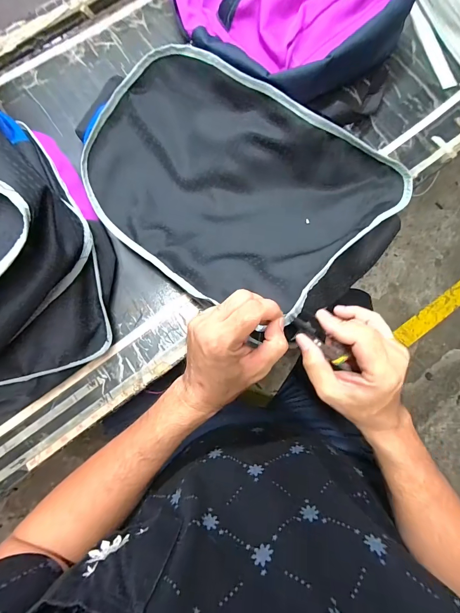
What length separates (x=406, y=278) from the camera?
1.269m

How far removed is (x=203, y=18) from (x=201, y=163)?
28.5 centimetres

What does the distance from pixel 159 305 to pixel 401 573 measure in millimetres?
393

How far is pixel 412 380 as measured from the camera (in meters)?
1.193

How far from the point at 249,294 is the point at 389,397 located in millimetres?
161

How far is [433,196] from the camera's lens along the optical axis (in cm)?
133.3

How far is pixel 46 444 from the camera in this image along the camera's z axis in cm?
44.2

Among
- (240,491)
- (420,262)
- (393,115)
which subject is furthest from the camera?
(420,262)

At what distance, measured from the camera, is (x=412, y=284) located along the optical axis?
4.162 feet

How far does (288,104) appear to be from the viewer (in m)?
0.393

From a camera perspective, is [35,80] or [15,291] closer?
[15,291]

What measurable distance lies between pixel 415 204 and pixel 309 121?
1.188 metres

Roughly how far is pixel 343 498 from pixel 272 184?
390mm

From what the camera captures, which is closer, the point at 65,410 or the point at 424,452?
the point at 424,452

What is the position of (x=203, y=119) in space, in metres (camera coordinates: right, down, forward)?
(-0.037, -0.266, 0.442)

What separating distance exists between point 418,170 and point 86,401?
0.641m

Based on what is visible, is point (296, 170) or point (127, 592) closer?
point (127, 592)

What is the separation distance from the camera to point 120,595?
0.652 ft

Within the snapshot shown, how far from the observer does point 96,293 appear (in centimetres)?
43.3

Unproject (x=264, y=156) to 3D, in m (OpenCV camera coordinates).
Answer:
(0.048, -0.211, 0.435)

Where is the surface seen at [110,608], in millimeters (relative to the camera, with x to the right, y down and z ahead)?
(-73, 185, 190)

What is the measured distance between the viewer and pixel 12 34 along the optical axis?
541 mm

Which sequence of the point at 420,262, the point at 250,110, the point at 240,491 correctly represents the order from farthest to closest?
the point at 420,262
the point at 250,110
the point at 240,491
